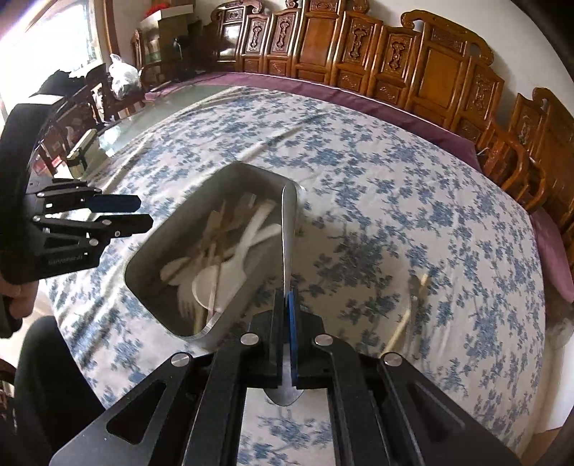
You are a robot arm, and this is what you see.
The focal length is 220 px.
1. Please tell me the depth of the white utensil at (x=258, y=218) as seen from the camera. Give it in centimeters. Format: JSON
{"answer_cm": 26.2}
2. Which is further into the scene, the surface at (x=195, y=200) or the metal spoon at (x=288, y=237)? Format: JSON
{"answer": "surface at (x=195, y=200)"}
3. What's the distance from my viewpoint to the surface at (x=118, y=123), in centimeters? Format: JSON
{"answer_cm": 55.3}
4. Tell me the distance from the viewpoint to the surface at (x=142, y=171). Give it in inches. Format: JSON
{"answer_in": 14.2}
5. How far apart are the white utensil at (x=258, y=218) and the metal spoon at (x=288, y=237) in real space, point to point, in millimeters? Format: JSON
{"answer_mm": 126}
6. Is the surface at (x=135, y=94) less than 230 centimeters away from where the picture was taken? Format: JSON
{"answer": true}
